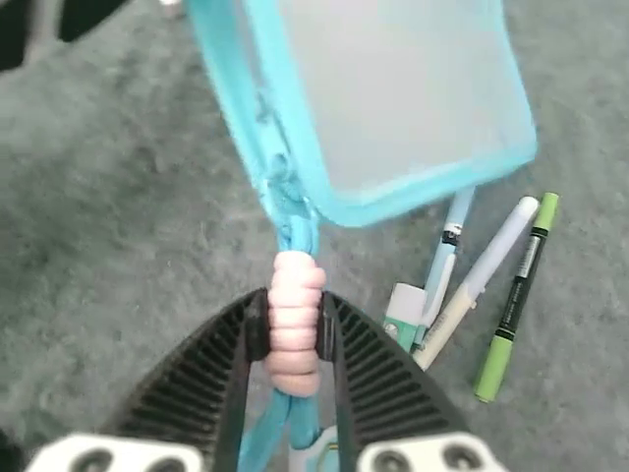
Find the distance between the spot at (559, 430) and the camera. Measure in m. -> Somewhere near 0.286 m.
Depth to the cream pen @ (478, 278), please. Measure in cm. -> About 27.7 cm from the camera.
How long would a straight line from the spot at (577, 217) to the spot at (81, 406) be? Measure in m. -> Around 0.325 m.
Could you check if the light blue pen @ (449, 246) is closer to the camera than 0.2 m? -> No.
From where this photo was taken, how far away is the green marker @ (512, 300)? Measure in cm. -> Around 27.9 cm.
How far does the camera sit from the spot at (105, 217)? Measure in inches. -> It's about 10.0 in away.
